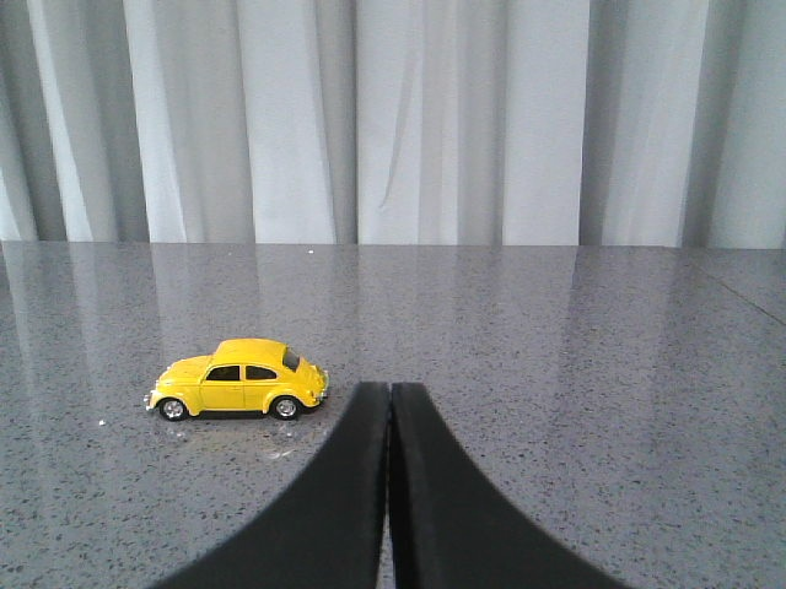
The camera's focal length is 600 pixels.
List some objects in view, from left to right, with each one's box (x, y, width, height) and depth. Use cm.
white curtain: [0, 0, 786, 248]; 70.7 cm
yellow toy car: [144, 339, 185, 82]; 36.7 cm

